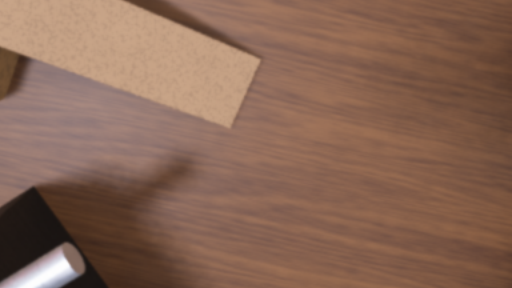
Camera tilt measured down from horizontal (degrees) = 77
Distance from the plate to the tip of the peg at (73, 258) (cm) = 5.1
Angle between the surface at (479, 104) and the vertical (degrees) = 90
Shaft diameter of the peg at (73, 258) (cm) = 1.4
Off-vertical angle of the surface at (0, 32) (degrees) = 69
